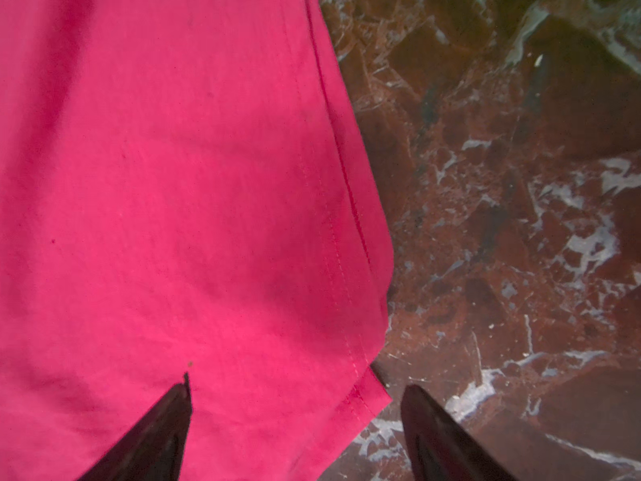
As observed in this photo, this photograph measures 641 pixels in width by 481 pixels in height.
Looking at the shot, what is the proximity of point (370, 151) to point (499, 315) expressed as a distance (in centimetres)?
10.8

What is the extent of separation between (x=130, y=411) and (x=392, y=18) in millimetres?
239

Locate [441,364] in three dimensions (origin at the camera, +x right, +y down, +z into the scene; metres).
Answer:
(0.065, 0.063, 0.154)

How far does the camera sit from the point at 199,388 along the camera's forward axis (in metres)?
0.14

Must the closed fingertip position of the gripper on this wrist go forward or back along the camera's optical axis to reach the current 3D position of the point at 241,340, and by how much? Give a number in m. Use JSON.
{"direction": "forward", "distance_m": 0.049}

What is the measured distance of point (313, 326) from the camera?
0.477ft

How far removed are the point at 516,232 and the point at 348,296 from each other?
9.4cm

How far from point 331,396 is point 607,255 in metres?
0.16

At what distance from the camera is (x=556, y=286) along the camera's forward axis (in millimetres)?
157

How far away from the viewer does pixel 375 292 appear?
0.15 metres

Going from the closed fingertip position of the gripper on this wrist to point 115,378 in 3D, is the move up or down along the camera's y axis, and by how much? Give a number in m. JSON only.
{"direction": "down", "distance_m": 0.019}

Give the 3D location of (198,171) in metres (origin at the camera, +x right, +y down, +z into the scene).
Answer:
(-0.064, -0.034, 0.135)

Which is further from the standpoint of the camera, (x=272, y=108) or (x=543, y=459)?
(x=543, y=459)

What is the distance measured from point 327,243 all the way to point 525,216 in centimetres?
10.5

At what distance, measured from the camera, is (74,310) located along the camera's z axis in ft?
0.43

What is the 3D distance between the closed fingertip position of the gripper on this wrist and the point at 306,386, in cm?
5.7

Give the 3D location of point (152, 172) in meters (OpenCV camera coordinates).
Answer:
(-0.088, -0.033, 0.133)

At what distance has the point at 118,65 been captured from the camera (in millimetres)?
129

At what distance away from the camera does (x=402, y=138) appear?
0.15 metres

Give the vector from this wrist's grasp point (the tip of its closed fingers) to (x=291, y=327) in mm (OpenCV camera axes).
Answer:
(-5, -7, 51)

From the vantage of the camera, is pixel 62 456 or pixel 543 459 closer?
pixel 62 456

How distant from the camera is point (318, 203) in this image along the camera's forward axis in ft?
0.47

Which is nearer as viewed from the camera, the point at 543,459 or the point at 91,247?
the point at 91,247

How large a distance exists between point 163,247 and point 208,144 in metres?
0.06

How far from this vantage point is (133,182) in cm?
13.2
